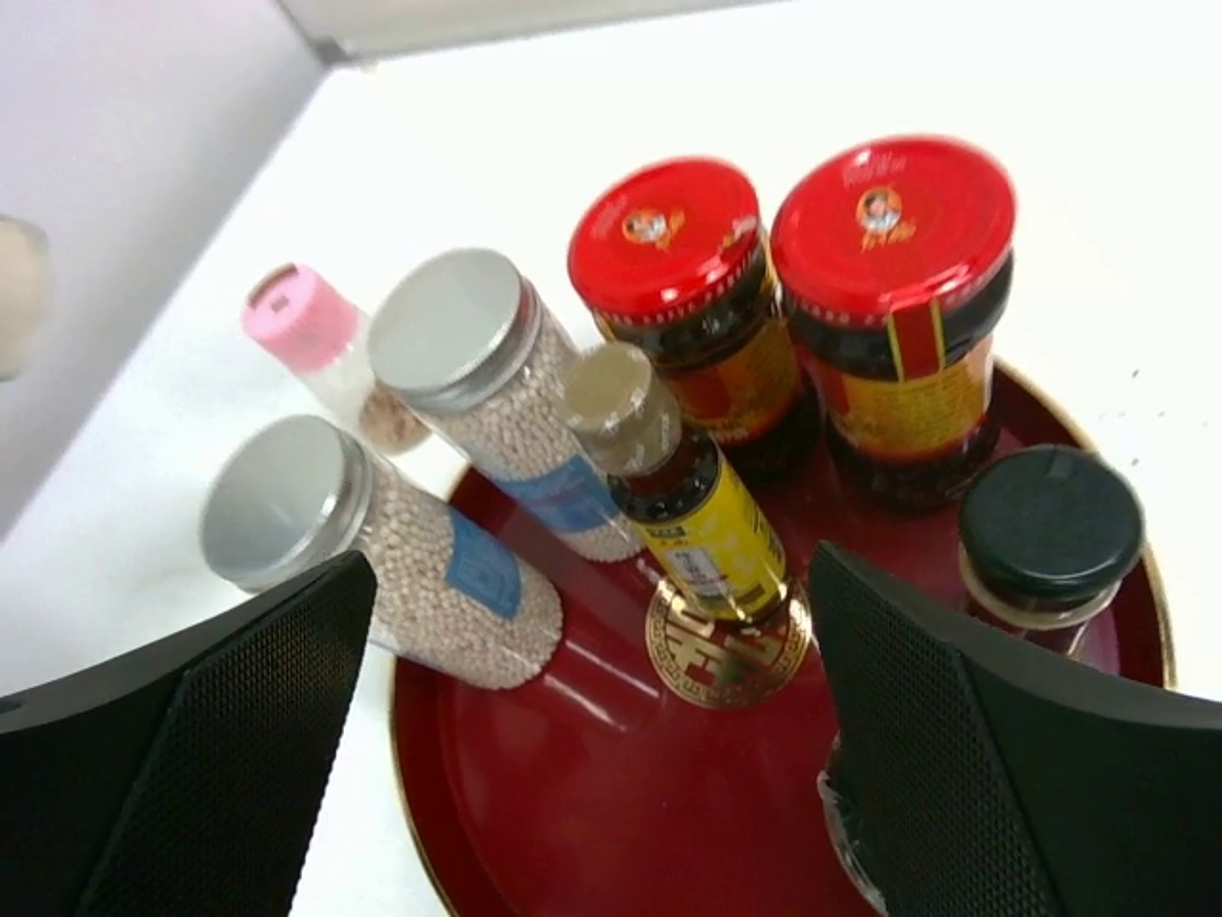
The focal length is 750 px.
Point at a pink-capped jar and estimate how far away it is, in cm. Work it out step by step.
Position in the image: (294, 316)
Edge pixels: (262, 281), (422, 437)
Apparent size = sqrt((422 - 262)**2 + (437 - 281)**2) = 223 px
Physical size ~ 11.7 cm
Depth = focal length * physical size / apparent size = 750 * 11.7 / 223 = 39.3 cm
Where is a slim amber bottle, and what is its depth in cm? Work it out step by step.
Position in the image: (673, 482)
Edge pixels: (629, 519), (720, 453)
Apparent size = sqrt((720 - 629)**2 + (519 - 453)**2) = 112 px
Physical size ~ 3.5 cm
Depth = focal length * physical size / apparent size = 750 * 3.5 / 112 = 23.4 cm
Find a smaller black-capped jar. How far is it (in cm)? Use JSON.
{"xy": [1051, 520], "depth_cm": 18.4}
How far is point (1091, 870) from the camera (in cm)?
6.3
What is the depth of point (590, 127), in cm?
51.8
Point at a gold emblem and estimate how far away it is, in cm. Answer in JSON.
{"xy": [722, 667], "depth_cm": 30.6}
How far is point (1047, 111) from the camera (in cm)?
37.6
